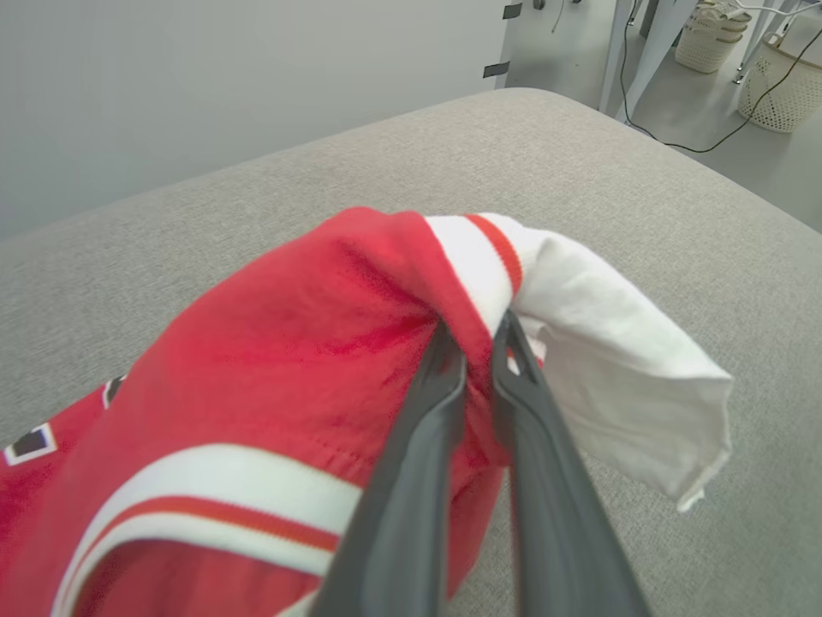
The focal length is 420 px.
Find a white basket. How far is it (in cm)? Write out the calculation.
Pixel: (789, 105)
Edge pixels: (746, 70), (821, 104)
Size in the image = √((821 - 746)² + (104 - 70)²) = 82 px
True size ≈ 33.7 cm
Depth = focal length × true size / size in the image = 420 × 33.7 / 82 = 172.6 cm
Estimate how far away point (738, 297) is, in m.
0.312
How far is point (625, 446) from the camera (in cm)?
12.7
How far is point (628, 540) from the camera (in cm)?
18.5
